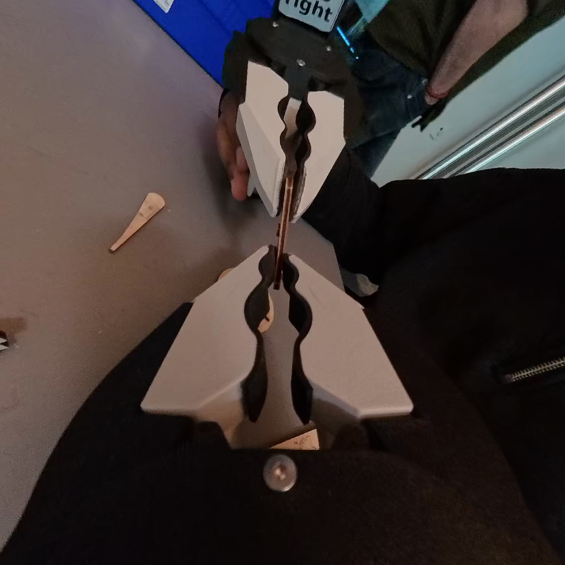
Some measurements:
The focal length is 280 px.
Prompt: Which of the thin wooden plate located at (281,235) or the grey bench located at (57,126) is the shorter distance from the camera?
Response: The thin wooden plate, by the look of it.

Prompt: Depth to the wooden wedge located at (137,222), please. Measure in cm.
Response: The depth is 16.7 cm.

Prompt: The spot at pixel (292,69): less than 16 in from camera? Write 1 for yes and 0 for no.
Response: 1

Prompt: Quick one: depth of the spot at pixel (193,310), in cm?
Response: Looks like 9.3 cm.

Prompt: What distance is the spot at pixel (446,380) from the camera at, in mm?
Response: It's roughly 71 mm from the lens.

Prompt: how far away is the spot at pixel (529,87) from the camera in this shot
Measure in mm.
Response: 2389 mm or so.

